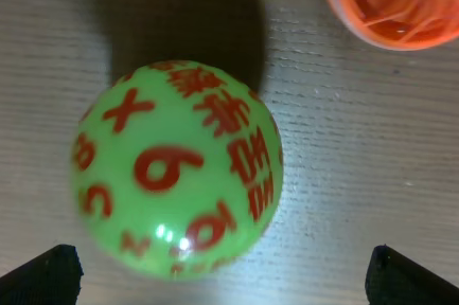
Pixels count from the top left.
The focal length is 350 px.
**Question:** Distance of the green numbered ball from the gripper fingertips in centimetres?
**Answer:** The green numbered ball is 3.8 cm away.

